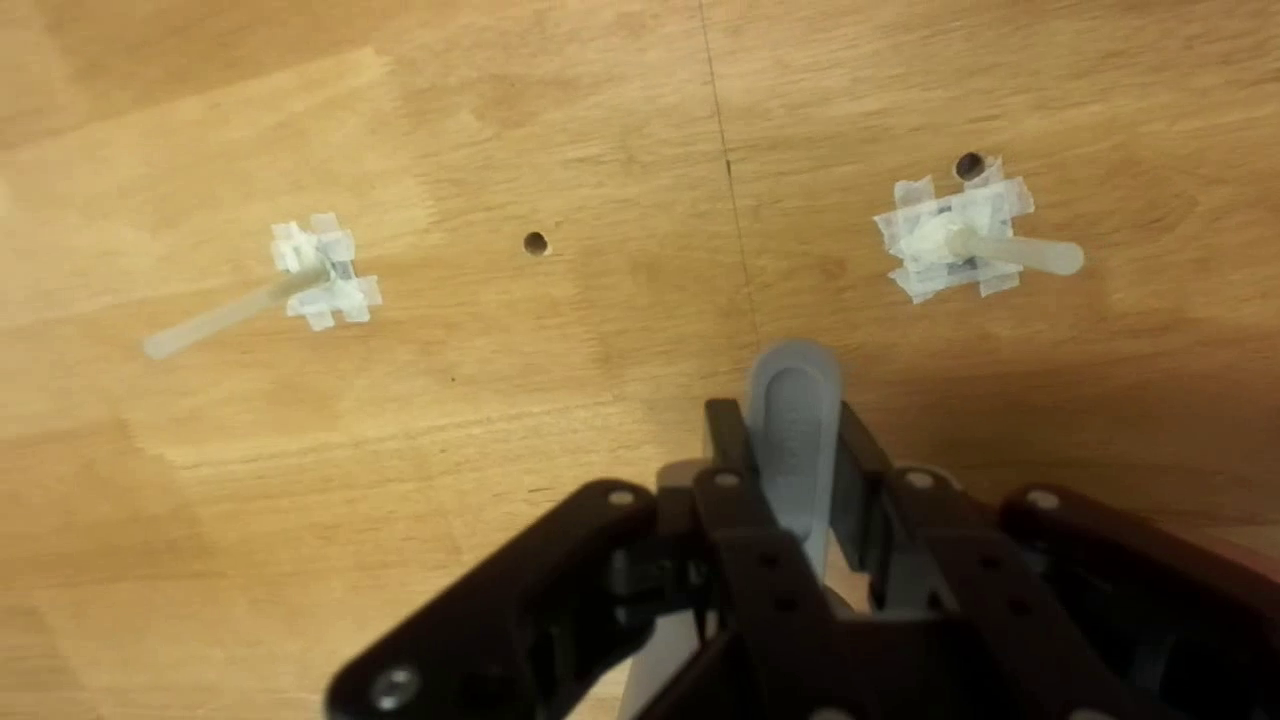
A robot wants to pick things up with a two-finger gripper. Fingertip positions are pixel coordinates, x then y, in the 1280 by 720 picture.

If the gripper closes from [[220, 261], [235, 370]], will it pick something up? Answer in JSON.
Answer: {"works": true}

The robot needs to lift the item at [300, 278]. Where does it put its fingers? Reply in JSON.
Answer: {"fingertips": [[198, 272], [216, 357]]}

